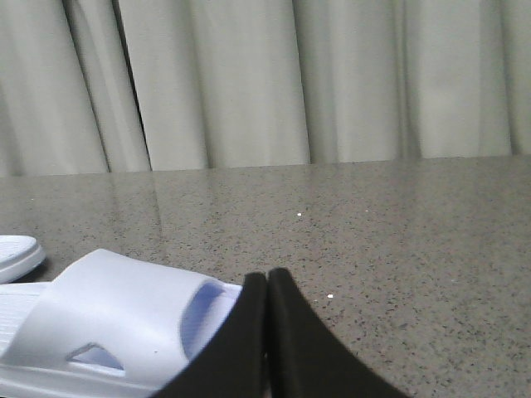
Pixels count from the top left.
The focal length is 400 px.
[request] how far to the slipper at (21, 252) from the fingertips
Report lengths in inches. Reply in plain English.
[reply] The slipper at (21, 252) lies roughly 12.4 in from the fingertips.
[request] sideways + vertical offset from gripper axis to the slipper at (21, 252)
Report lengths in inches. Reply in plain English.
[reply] Aligning the claw with the slipper at (21, 252) in the end effector's frame takes 8.2 in to the left and 4.0 in down.
